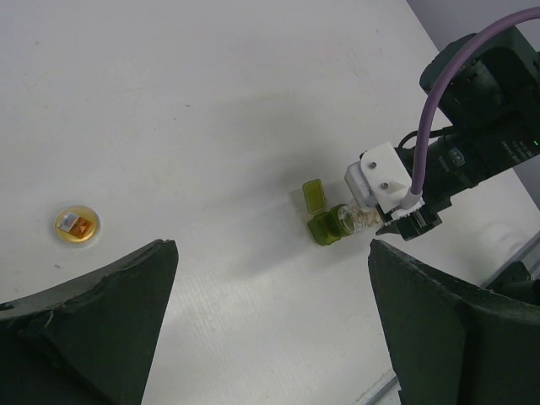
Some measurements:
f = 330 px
Which lies at a shorter distance from the camera: the spot at pixel (260, 32) or the spot at pixel (48, 304)?
spot at pixel (48, 304)
Please tell me whether the spot at pixel (328, 383) or the spot at pixel (401, 89) is farther from the camera.
spot at pixel (401, 89)
Please compute the straight-line distance between the spot at pixel (48, 304) and the spot at pixel (60, 116). Give it in cm. Just the number.
35.0
